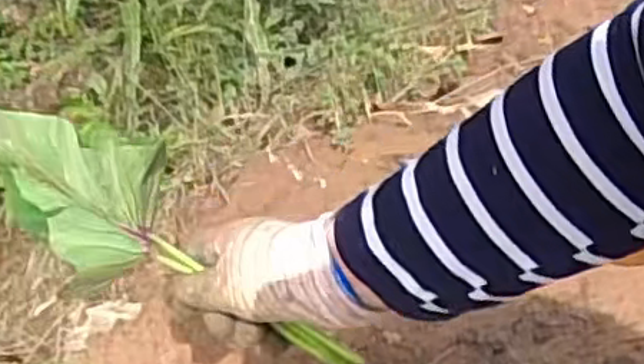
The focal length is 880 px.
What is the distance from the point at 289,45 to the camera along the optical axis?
1.72 meters

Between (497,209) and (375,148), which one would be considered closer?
(497,209)

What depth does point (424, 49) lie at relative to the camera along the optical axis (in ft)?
5.25

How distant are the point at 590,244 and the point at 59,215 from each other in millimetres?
312

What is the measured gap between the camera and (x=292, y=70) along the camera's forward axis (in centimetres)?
169.4

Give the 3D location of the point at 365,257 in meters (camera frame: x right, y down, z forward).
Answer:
(0.023, 0.040, 0.468)

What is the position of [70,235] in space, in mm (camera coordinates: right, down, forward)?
(-151, 32, 539)

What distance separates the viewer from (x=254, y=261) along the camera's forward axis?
48.9 cm

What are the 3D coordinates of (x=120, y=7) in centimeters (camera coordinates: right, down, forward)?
(-35.7, -30.9, 158.3)

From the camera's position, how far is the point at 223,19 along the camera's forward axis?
67.39 inches

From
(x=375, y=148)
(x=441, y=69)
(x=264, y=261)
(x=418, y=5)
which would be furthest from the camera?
(x=418, y=5)

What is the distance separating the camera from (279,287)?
480mm

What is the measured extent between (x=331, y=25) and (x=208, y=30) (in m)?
0.24

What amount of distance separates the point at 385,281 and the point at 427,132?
102.8cm

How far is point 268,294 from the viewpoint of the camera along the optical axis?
0.48 metres

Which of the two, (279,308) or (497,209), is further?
(279,308)

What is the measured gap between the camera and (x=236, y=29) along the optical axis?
5.651 ft

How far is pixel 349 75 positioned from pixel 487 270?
109.4cm

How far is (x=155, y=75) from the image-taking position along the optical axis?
1741 mm

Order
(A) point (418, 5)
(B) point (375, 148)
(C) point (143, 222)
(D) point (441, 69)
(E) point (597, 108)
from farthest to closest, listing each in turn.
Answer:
(A) point (418, 5) > (D) point (441, 69) > (B) point (375, 148) > (C) point (143, 222) > (E) point (597, 108)

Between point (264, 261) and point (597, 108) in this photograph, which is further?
point (264, 261)

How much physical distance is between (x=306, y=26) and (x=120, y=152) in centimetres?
123.6

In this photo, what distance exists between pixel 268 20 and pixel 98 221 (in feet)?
4.08
